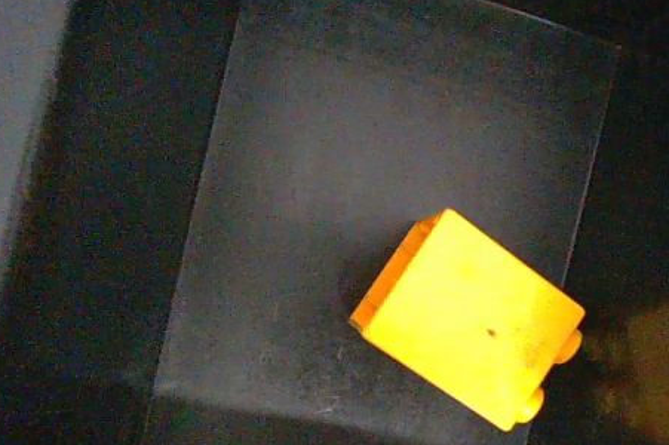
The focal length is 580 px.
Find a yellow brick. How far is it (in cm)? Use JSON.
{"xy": [469, 319], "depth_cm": 12.2}
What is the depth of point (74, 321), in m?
0.095
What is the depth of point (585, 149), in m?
0.157
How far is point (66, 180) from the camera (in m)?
0.083
